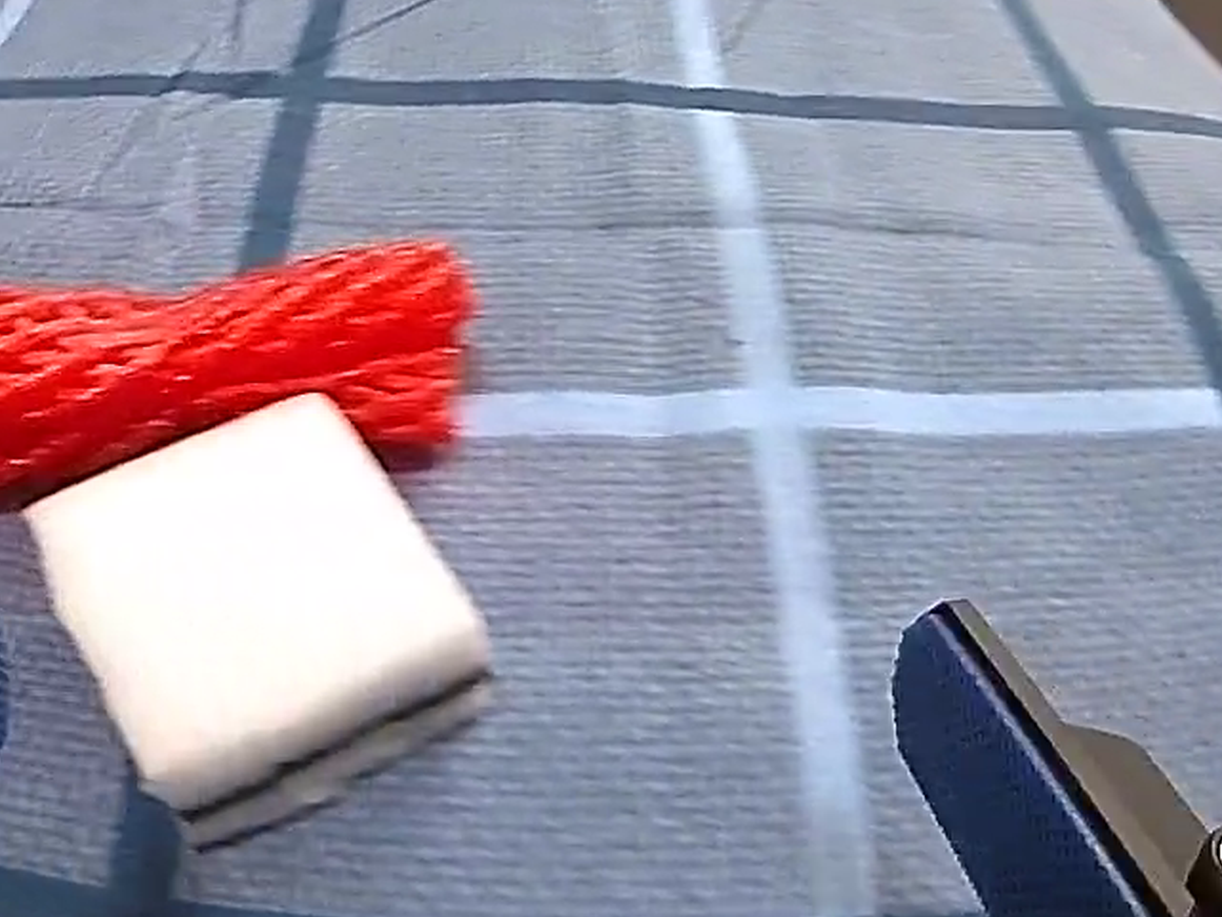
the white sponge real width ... 2.1 in
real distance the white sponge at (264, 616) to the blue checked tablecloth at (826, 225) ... 6.3 in
